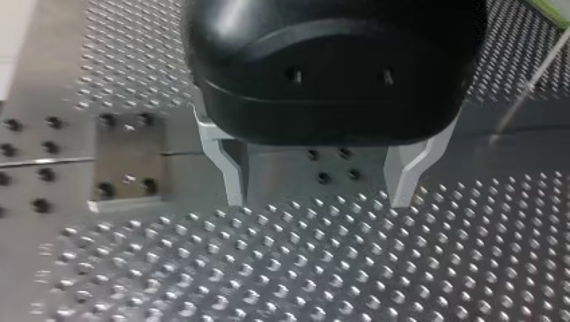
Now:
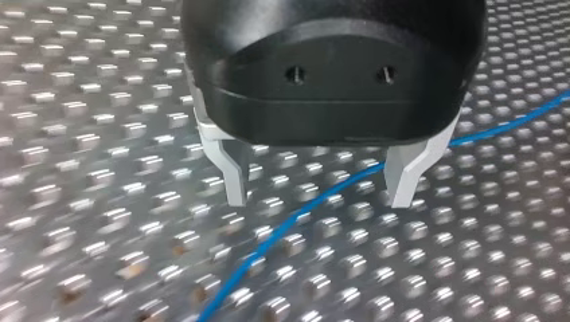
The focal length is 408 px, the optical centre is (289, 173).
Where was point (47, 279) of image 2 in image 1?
out of view
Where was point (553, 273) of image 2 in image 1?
out of view
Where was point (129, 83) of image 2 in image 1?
[329, 299]
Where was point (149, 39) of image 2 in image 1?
[343, 258]
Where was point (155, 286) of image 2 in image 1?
out of view
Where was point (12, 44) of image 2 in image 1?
[256, 258]
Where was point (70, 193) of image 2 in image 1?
out of view
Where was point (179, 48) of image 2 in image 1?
[363, 268]
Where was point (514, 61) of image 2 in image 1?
out of view
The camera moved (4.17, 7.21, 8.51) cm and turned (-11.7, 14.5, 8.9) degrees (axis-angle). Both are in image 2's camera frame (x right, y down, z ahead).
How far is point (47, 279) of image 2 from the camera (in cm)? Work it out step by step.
Same point in image 1: out of view, so can't triangulate
Depth by eye ≈ 14.1 cm
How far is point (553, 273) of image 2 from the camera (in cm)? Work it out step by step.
Same point in image 1: out of view, so can't triangulate
Depth by eye ≈ 20.3 cm
